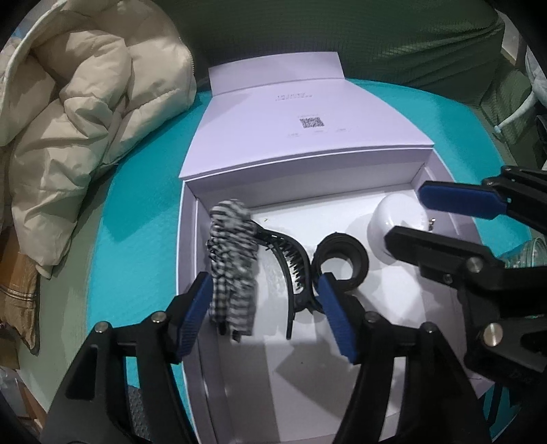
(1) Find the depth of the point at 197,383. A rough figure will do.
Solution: 0.10 m
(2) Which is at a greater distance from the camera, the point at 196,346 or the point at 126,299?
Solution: The point at 126,299
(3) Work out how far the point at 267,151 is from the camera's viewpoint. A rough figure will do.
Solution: 0.15 m
